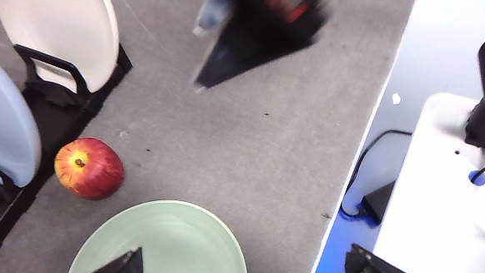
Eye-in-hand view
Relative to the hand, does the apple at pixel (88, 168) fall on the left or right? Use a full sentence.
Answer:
The lateral correction needed for the apple at pixel (88, 168) is to the left.
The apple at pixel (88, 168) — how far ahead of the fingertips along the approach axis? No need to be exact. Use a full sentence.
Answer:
Along the tool axis, the apple at pixel (88, 168) sits beyond the tool tip by 12 in.
